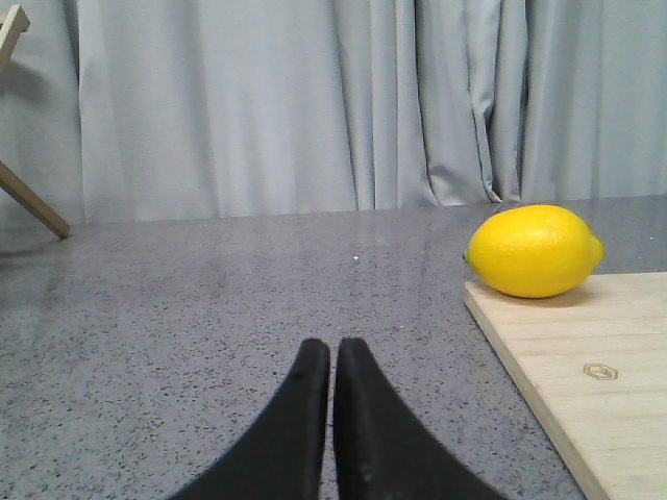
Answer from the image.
Measured from the camera, the closer of the surface at <68, 219> and the surface at <452, 466> is the surface at <452, 466>.
The scene depth at the surface at <171, 355> is 36.0 centimetres.
Taking the surface at <459, 347> as the reference, the surface at <401, 294> is farther away by 9.0 centimetres.
Looking at the surface at <273, 438> and the surface at <195, 347>, the camera sits closer to the surface at <273, 438>.
As the crow flies, the surface at <68, 219> to the surface at <171, 355> is 44.8 centimetres.
The surface at <459, 347> lies at a distance from the surface at <401, 294> of about 9.7 centimetres.
